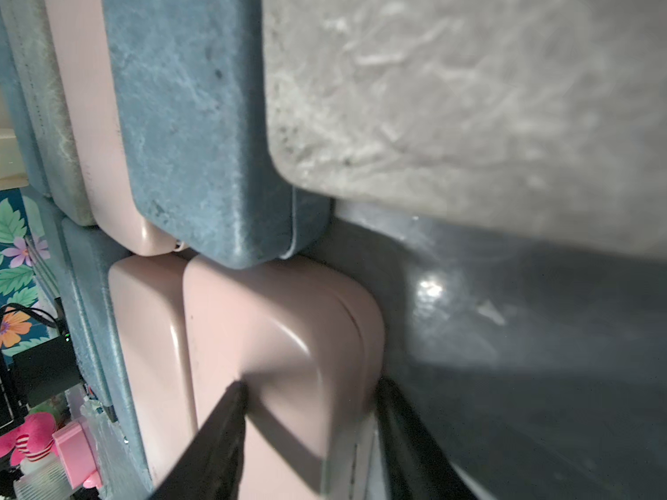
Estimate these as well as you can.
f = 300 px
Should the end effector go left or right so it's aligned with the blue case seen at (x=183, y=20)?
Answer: Left.
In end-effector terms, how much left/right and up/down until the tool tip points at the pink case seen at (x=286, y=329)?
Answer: 4 millimetres to the left / 32 millimetres up.
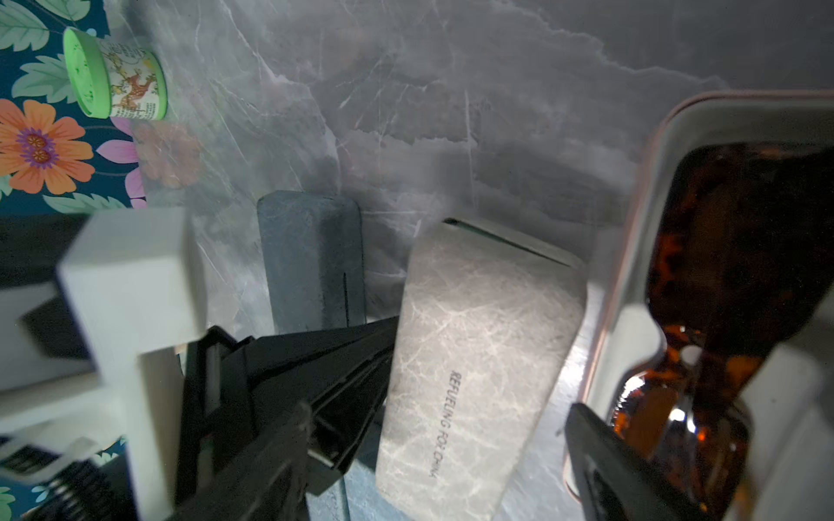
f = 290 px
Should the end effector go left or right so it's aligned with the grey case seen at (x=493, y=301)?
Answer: Right.
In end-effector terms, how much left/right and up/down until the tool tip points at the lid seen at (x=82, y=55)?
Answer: 299 millimetres to the left / 120 millimetres up.
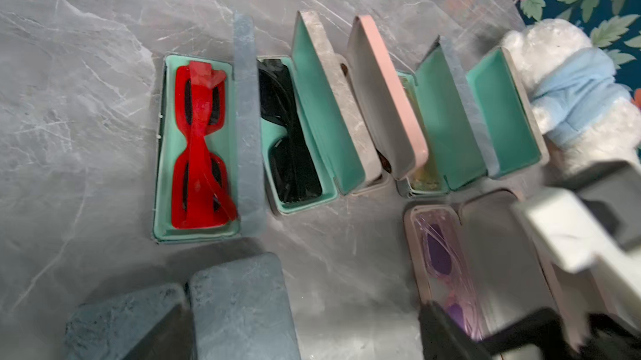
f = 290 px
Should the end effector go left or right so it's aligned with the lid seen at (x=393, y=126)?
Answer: Right.
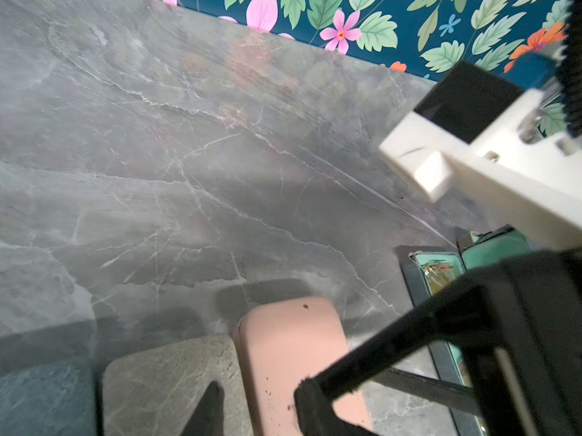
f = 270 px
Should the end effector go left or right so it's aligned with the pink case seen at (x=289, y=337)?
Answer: Right.
